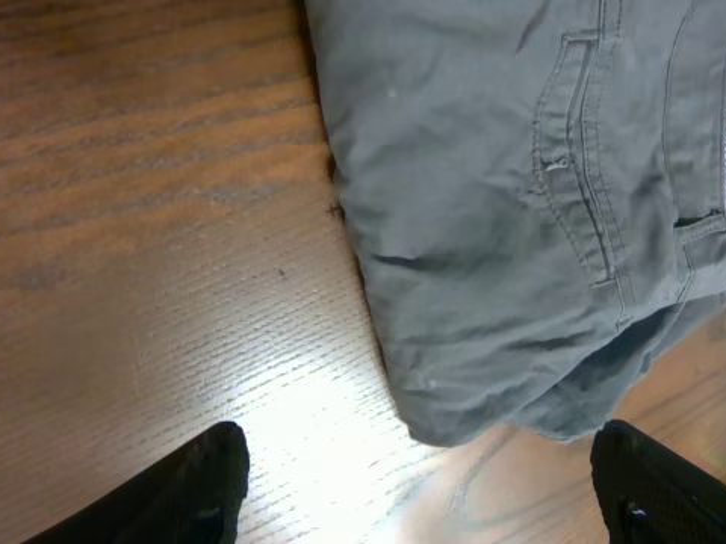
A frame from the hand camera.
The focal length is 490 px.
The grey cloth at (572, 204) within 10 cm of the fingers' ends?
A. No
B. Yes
A
